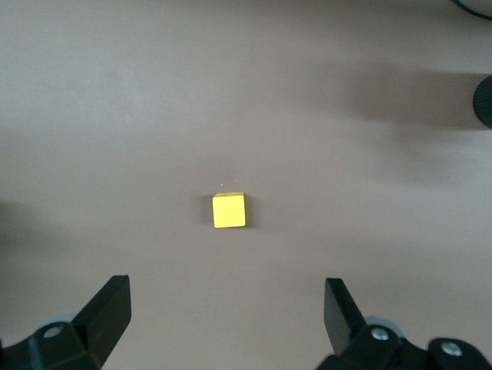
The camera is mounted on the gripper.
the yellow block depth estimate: 53 centimeters.
